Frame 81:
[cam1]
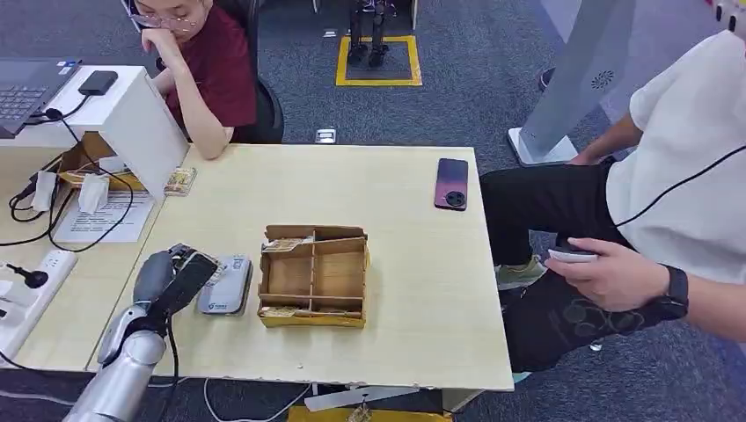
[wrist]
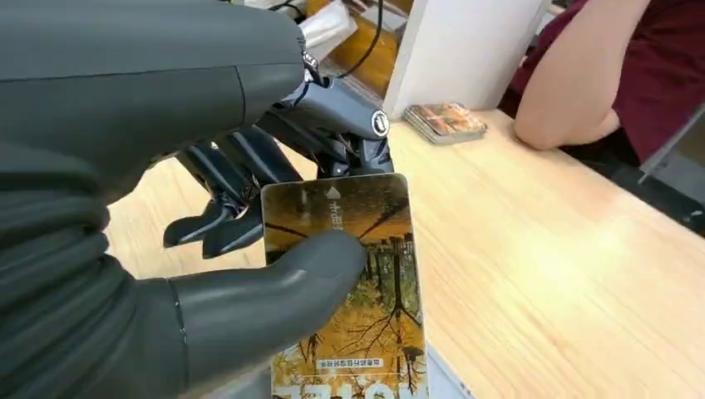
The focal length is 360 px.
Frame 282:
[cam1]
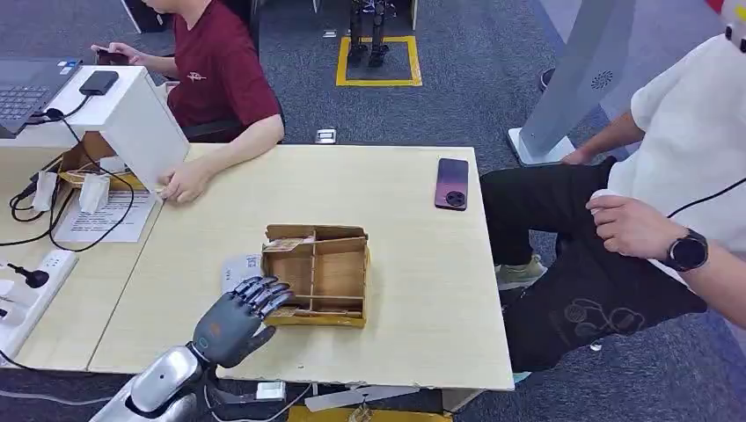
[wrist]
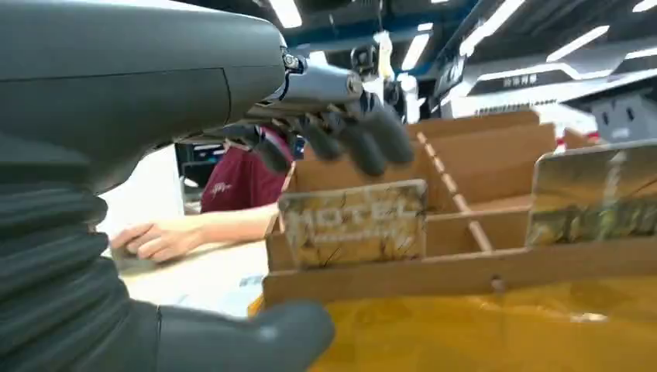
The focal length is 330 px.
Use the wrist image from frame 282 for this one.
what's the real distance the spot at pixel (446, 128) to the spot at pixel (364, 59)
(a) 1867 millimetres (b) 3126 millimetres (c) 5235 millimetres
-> (a)
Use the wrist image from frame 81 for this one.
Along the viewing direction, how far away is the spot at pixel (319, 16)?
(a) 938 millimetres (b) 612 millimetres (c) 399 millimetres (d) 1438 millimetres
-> (c)
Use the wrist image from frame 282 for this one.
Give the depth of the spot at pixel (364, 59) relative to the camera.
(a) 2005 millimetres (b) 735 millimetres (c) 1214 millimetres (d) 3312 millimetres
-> (a)
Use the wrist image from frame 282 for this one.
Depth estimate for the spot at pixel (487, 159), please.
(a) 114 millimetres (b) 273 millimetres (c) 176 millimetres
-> (b)
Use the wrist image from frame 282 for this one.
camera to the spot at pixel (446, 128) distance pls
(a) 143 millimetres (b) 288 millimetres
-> (b)
